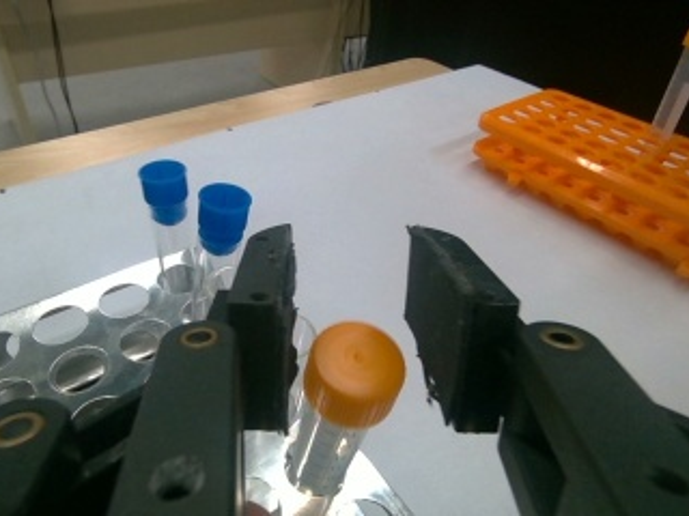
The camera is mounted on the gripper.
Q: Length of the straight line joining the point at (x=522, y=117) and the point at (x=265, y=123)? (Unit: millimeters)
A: The distance from the point at (x=522, y=117) to the point at (x=265, y=123) is 236 millimeters.
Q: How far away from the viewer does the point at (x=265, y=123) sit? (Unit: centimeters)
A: From the lens, the point at (x=265, y=123) is about 46.2 centimeters away.
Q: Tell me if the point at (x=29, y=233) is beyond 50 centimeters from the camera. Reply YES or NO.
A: NO
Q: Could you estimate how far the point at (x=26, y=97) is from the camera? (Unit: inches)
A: The point at (x=26, y=97) lies at roughly 51.8 inches from the camera.
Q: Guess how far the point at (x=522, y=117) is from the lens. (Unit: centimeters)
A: Measured from the camera, the point at (x=522, y=117) is 41.9 centimeters away.
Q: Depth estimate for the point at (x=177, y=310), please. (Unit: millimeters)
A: Looking through the camera, the point at (x=177, y=310) is about 174 millimeters away.
